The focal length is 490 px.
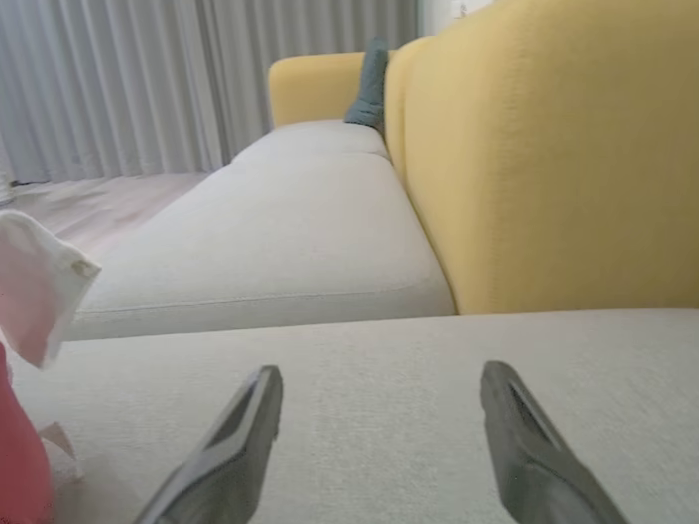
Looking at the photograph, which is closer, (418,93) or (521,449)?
(521,449)

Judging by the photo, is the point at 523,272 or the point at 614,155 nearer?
the point at 614,155

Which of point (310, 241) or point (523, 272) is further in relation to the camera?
point (310, 241)

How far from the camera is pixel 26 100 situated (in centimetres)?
368.4

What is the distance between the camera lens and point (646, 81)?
49.2 centimetres

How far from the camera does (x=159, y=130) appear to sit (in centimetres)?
372.9

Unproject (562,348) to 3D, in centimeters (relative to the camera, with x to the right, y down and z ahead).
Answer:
(17.4, 7.0, 38.8)

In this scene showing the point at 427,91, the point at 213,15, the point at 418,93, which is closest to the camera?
the point at 427,91

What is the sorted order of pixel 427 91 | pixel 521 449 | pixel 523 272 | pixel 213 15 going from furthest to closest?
pixel 213 15 > pixel 427 91 > pixel 523 272 > pixel 521 449

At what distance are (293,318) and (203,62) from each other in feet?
11.06

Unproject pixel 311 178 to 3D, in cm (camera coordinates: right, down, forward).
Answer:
(-8.8, -19.2, 120.8)

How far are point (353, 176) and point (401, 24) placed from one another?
8.890 ft

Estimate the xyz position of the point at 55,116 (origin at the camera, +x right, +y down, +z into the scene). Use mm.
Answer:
(-2064, -1008, 3720)

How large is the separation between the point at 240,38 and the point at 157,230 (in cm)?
308.5

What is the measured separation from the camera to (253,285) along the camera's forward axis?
2.161 feet

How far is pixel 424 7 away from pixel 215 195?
8.388ft

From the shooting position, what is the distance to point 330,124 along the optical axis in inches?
101.83

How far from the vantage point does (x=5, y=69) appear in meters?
3.62

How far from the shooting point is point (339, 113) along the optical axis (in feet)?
9.14

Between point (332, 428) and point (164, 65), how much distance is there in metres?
3.81

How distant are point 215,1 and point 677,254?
361.9cm

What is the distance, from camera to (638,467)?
0.25 m

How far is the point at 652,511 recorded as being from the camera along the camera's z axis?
8.80 inches
